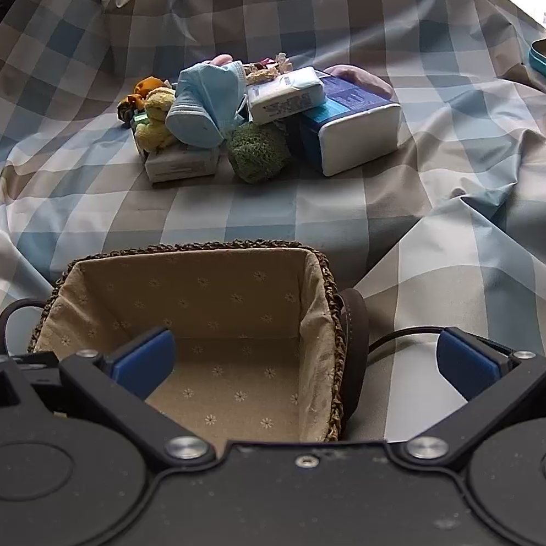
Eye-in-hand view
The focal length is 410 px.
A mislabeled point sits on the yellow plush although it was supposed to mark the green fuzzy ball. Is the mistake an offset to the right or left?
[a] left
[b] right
[a] left

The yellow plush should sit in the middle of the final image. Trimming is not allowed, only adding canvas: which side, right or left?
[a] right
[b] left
[b] left

